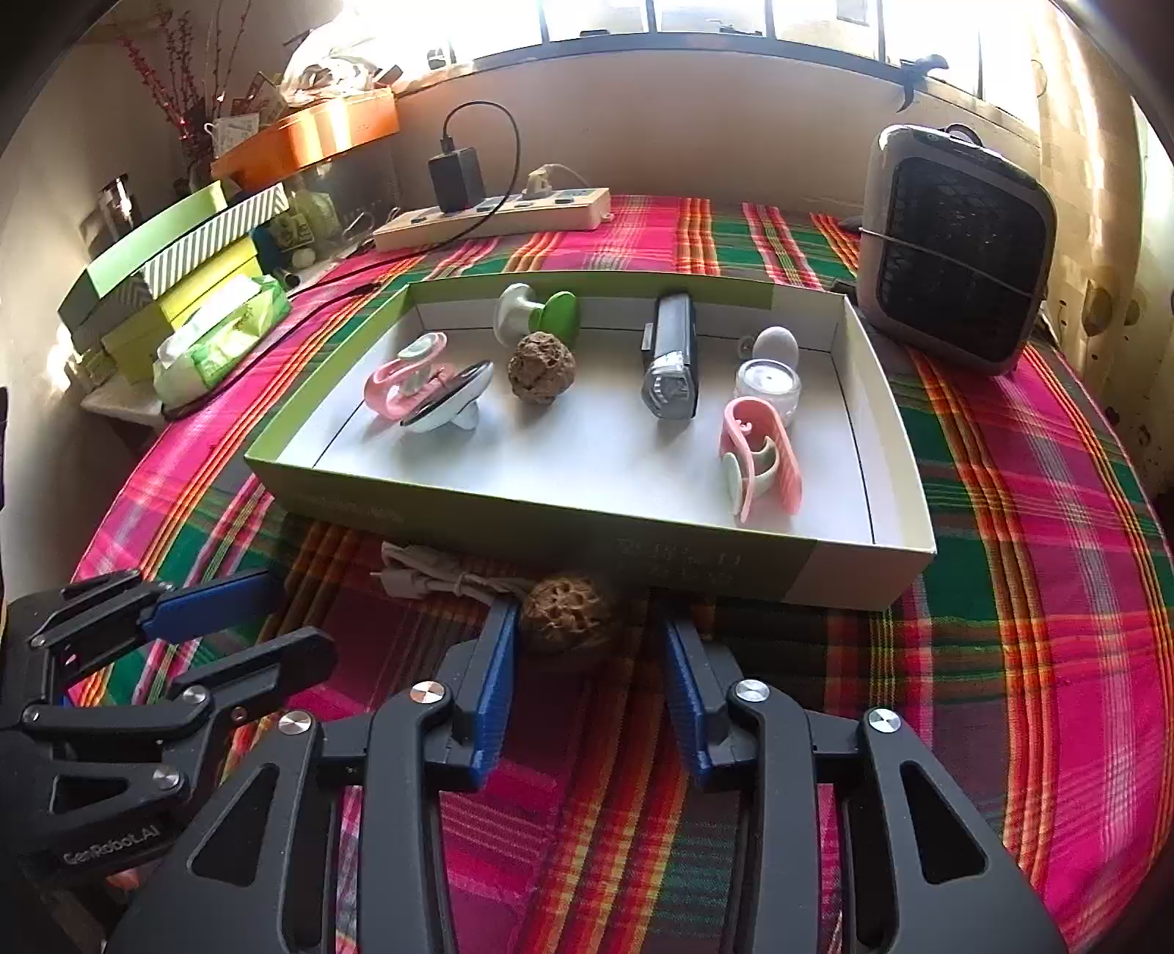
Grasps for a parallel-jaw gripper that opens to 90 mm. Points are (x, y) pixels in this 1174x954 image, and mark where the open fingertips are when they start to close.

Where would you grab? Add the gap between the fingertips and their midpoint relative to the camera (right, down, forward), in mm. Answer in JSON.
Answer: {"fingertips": [[676, 447], [830, 489]], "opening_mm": 60, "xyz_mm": [62, -9, 156]}

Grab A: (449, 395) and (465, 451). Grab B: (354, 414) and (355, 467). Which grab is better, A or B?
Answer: A

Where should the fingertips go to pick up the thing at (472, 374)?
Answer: [[406, 478], [504, 376]]

